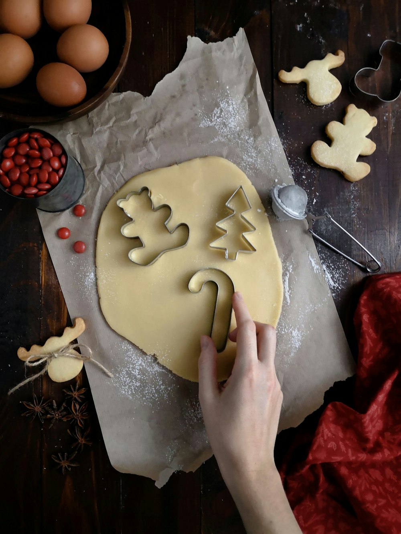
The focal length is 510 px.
the pale yellow dough at (170, 275) depth (from camera) (cm)	53.9
the twine bow distance from lens (cm)	52.2
depth to the parchment paper at (169, 138) (cm)	54.6
distance from camera to the point at (199, 293) (cm)	53.8
the point at (358, 163) depth estimate (cm)	54.4
estimated depth of the point at (320, 94) (cm)	54.5
